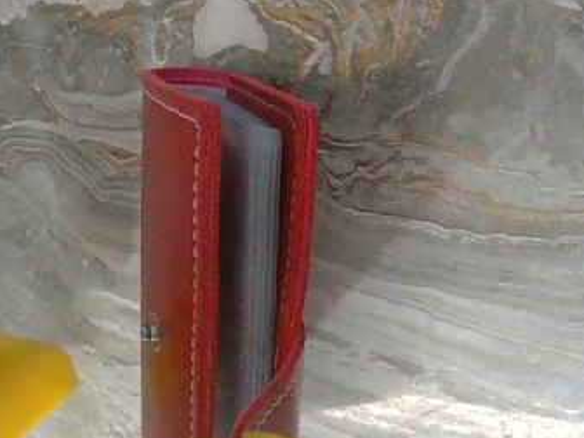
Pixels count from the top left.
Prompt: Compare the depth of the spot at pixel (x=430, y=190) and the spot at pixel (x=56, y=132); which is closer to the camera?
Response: spot at pixel (x=430, y=190)

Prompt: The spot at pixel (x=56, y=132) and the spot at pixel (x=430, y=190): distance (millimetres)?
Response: 115

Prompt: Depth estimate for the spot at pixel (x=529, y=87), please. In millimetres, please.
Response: 147

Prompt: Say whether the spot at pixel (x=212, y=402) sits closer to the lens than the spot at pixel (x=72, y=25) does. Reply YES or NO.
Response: YES.

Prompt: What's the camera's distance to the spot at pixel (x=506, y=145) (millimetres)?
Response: 151

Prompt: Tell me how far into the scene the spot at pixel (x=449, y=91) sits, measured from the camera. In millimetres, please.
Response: 154

